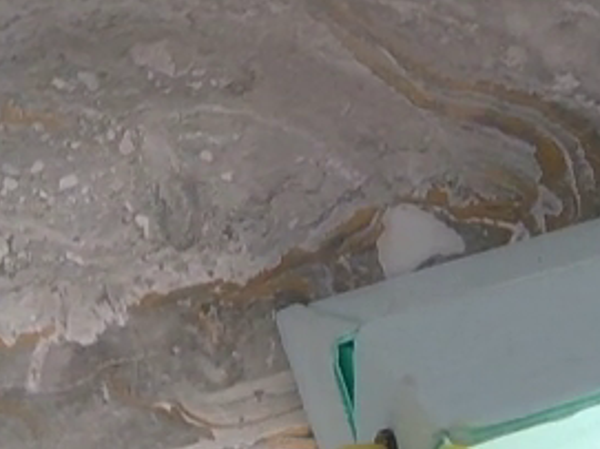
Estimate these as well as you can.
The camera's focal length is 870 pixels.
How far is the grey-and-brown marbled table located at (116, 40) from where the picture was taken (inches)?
8.1 inches.
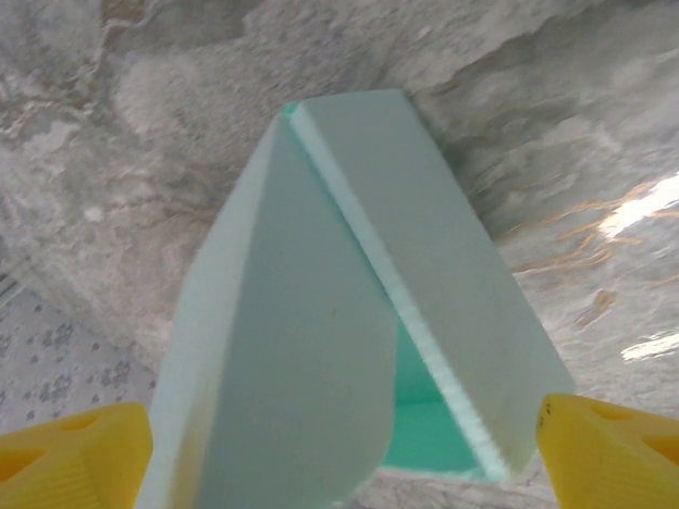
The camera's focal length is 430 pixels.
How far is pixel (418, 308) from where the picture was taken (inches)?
4.0 inches.
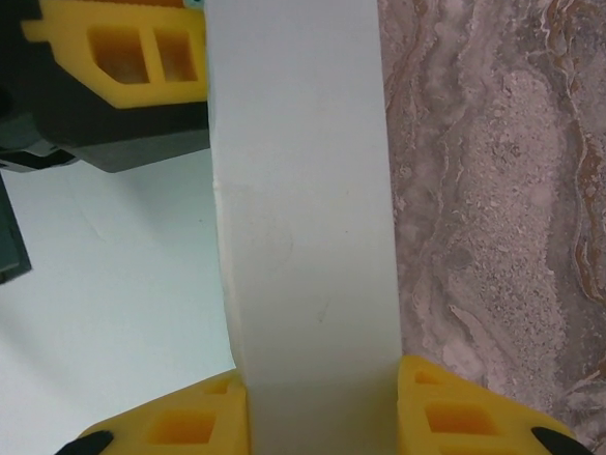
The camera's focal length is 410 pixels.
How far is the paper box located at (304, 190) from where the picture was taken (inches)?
3.2 inches.
